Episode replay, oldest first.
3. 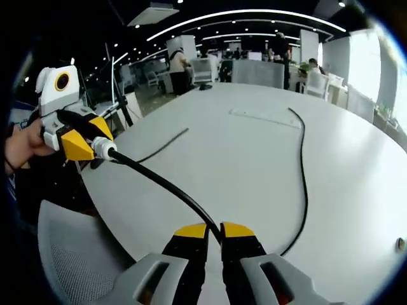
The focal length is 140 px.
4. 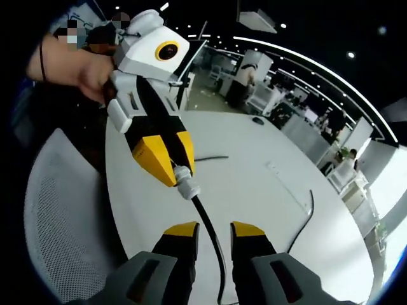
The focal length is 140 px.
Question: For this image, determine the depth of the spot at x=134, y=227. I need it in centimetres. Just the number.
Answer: 22.0

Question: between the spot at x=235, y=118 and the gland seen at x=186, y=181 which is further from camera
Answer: spot at x=235, y=118

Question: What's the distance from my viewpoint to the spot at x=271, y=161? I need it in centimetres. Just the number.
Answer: 59.7

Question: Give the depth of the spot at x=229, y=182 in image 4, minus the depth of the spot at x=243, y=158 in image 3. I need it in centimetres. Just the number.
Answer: 6.9

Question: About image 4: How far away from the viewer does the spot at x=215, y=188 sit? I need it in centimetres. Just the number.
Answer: 37.5

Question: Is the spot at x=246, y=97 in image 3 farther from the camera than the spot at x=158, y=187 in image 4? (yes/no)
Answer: yes

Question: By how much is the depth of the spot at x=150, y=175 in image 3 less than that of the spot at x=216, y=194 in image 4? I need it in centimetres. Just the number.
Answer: 25.8

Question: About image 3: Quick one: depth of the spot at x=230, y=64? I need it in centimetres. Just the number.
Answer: 225.7

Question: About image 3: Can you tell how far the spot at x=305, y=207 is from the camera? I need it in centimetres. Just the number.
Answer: 21.0

